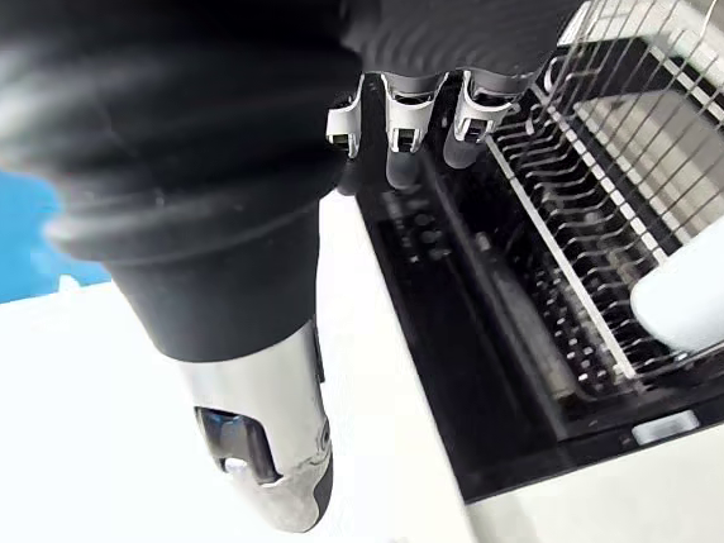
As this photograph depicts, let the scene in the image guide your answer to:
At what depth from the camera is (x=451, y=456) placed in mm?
310

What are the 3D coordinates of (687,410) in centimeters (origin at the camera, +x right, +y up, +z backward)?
(28.3, -12.1, -33.8)

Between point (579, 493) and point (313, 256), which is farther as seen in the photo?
point (579, 493)

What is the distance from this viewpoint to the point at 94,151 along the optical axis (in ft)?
0.14

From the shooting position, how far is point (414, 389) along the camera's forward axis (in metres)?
0.30

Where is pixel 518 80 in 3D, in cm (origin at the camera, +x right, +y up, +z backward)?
(4.1, 5.0, -10.4)

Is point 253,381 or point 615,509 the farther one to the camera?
point 615,509

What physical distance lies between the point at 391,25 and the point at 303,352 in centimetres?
5.8

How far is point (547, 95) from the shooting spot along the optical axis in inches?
20.74

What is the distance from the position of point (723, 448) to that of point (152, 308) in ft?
1.48

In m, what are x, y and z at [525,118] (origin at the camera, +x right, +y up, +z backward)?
(0.213, 0.199, -0.518)

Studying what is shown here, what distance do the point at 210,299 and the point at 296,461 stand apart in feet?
0.13

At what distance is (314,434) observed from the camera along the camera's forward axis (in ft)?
0.25

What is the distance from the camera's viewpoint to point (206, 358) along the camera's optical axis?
2.42 inches

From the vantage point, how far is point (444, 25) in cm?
6.7

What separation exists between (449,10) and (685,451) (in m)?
0.41

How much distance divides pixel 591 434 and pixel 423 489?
6.42 inches

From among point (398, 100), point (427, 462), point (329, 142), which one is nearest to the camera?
point (329, 142)

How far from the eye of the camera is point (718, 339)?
0.32 m

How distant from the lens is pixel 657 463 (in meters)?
0.32

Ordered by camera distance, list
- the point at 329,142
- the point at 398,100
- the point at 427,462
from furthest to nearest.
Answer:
the point at 427,462, the point at 398,100, the point at 329,142

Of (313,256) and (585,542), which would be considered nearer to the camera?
(313,256)

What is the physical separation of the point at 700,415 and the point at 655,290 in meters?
0.12
